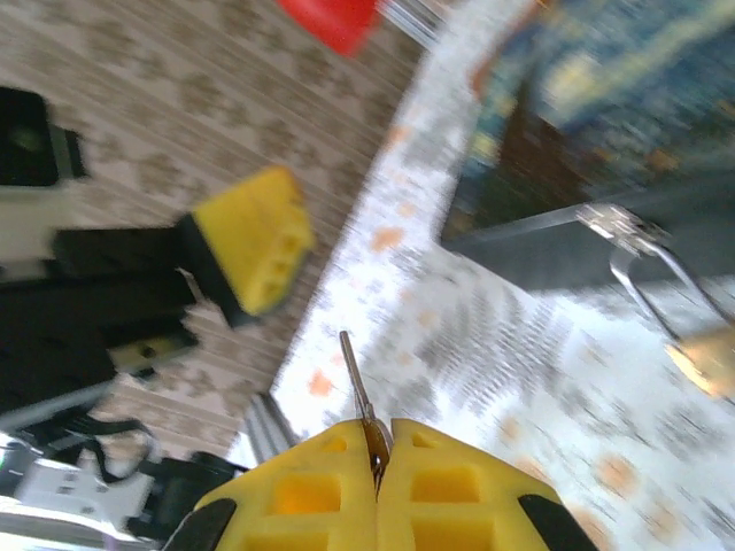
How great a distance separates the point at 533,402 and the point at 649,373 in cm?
7.3

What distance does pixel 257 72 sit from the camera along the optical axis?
0.729m

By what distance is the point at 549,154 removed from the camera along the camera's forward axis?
0.747ft

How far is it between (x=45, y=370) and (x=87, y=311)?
0.093 ft

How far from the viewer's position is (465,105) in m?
0.542

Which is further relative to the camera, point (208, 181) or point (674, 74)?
point (208, 181)

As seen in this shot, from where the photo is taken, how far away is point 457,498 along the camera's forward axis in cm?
7.5

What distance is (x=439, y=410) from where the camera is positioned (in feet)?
1.151

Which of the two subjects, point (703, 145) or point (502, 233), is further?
point (502, 233)

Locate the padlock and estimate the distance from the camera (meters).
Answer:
(703, 357), 0.193 meters

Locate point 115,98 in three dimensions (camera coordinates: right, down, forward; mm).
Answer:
(-377, -261, 655)

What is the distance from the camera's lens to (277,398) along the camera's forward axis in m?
0.677

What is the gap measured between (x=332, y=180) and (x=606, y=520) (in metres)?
0.671

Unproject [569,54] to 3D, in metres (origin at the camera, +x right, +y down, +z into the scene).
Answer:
(0.111, -0.124, 0.249)

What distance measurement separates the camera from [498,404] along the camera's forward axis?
0.303 metres

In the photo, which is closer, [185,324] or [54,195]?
[54,195]

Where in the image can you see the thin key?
[357,379]

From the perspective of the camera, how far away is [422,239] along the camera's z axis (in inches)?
19.44

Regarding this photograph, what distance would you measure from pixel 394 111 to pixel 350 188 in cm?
16.8
